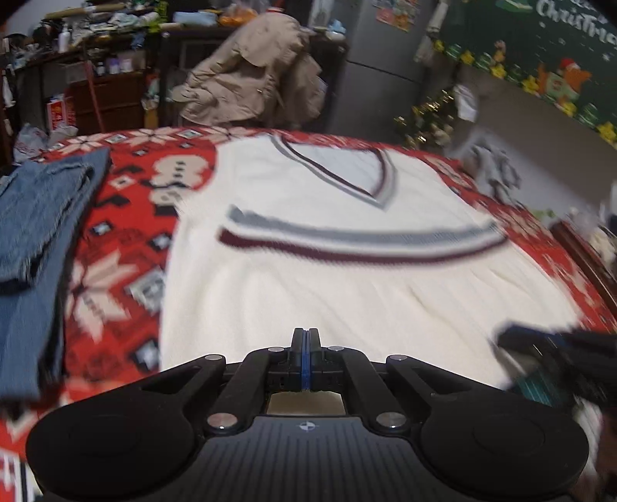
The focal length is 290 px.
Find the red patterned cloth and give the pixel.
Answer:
[127, 216]

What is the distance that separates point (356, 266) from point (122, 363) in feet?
0.61

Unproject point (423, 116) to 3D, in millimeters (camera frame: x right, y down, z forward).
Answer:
(635, -843, 1332)

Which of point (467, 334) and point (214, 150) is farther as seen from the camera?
point (214, 150)

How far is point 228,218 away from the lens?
0.23 metres

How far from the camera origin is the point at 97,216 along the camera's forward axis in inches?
8.85

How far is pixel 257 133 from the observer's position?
0.44m

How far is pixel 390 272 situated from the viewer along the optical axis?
235 millimetres

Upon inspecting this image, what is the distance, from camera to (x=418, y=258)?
10.16 inches

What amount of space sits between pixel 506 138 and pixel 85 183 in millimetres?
1507

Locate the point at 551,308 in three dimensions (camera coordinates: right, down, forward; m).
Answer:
(0.290, 0.047, 0.247)

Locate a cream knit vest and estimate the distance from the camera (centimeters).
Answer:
(309, 278), 20.8 centimeters

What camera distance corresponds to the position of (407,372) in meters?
0.08

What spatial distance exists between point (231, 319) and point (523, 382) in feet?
0.74

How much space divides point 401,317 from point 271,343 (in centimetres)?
9.8

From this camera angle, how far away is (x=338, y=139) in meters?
0.50

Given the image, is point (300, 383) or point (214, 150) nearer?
point (300, 383)

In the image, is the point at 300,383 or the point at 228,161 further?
the point at 228,161

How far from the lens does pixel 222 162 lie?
1.068 feet
